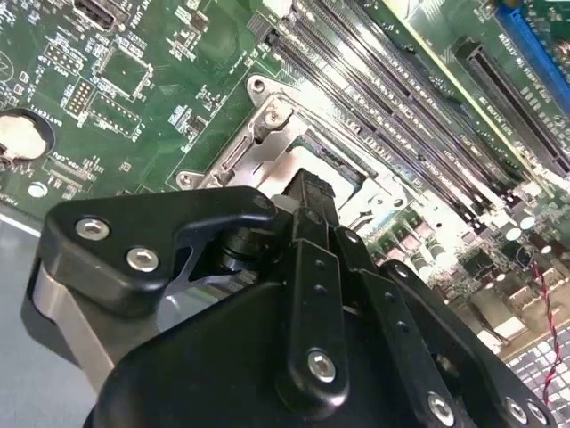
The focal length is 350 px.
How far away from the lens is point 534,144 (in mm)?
175

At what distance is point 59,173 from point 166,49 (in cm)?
7.8

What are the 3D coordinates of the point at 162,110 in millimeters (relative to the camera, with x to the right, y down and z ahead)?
(-53, -44, 153)

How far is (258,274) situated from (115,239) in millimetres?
54

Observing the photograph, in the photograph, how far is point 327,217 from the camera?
0.139 m

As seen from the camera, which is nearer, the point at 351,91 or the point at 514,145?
the point at 351,91

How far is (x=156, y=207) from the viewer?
90 millimetres

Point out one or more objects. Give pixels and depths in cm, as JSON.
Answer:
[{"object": "socket bracket", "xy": [268, 126], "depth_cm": 15.5}]

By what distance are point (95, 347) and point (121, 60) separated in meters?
0.119

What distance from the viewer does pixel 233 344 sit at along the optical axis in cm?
6.9

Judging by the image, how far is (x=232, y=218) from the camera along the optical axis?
0.103m

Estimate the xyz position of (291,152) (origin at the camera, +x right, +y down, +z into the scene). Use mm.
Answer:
(4, -27, 161)

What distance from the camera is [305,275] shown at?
0.288ft

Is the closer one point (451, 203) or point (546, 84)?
point (546, 84)

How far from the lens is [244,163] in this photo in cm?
16.3

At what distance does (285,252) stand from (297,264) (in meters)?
0.015

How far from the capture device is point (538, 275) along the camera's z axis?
0.203 meters

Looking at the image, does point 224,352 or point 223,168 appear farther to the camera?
point 223,168
